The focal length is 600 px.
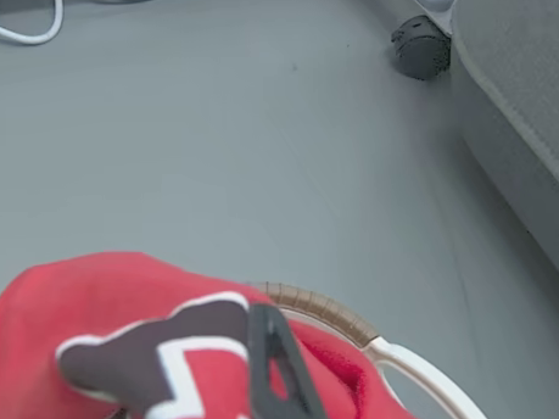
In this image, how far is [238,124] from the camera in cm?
55.8

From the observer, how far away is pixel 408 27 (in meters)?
0.630

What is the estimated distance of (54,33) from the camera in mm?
580

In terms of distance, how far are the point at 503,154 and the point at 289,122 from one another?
0.196 meters

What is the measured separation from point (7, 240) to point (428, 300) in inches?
13.08

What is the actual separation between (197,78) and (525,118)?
11.80 inches

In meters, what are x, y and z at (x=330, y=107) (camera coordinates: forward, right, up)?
(0.594, 0.050, 0.097)

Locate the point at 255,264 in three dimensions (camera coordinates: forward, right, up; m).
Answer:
(0.470, -0.018, -0.044)

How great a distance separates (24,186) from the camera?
0.475 m

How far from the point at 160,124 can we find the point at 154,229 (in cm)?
11.5

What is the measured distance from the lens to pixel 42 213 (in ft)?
1.512

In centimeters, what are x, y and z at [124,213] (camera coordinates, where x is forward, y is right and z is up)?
(47.6, -12.3, -0.4)

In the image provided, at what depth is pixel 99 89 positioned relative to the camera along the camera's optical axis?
551 mm

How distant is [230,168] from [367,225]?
128 millimetres

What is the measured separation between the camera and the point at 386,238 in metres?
0.510

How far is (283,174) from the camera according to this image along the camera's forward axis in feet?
1.743

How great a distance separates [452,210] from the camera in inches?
21.35
